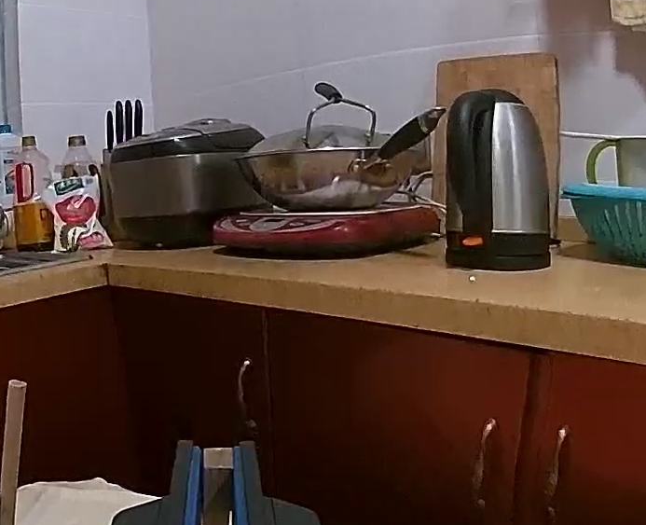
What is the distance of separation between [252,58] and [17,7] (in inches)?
26.26

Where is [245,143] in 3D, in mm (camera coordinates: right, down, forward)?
(-150, -241, 1132)

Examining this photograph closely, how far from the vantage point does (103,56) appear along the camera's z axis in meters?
1.535

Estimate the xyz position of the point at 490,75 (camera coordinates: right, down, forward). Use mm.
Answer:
(336, -365, 1052)

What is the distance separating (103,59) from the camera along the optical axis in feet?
5.034

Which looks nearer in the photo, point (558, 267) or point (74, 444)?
point (558, 267)

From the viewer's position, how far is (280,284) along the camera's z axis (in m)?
0.712

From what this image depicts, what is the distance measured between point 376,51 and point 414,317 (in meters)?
0.809

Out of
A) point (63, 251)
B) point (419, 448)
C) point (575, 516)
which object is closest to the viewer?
point (575, 516)

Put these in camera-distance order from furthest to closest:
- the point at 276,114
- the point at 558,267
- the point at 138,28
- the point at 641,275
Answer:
the point at 138,28 → the point at 276,114 → the point at 558,267 → the point at 641,275

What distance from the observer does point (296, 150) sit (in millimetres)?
910

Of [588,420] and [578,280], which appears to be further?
[578,280]

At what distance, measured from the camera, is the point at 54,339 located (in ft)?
2.869

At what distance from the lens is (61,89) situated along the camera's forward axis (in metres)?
1.429

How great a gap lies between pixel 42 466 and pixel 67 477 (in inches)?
2.25

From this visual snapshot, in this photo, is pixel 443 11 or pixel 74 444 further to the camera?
pixel 443 11

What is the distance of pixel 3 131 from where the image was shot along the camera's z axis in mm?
1336

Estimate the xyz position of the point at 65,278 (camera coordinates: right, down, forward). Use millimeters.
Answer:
(-423, 22, 883)

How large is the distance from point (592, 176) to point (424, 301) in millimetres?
402

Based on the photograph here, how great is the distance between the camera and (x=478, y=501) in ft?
1.874

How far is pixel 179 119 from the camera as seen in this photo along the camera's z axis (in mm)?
1610

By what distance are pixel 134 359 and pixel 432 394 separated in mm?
565

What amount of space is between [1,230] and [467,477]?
3.697ft
